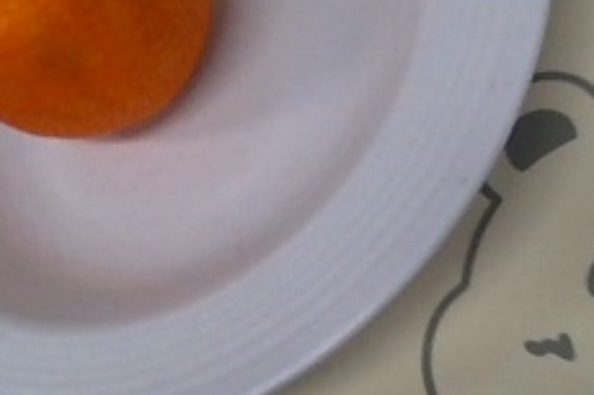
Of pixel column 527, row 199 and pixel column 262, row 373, pixel column 262, row 373 is higher.
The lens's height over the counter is 9 in.
